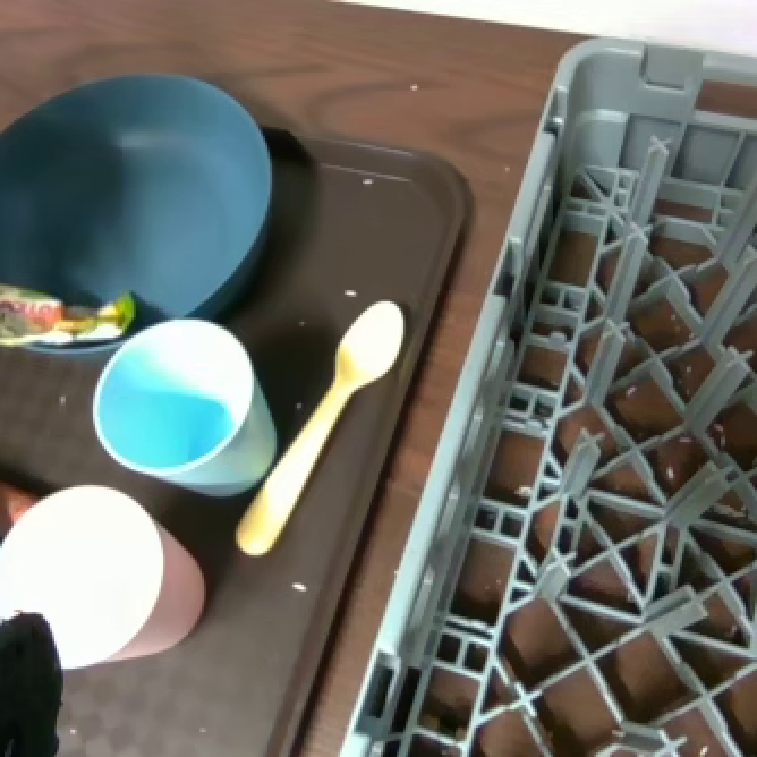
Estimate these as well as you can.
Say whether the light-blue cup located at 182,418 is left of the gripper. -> yep
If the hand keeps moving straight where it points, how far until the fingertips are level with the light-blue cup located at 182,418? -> roughly 27.5 centimeters
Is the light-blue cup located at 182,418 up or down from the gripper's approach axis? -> down
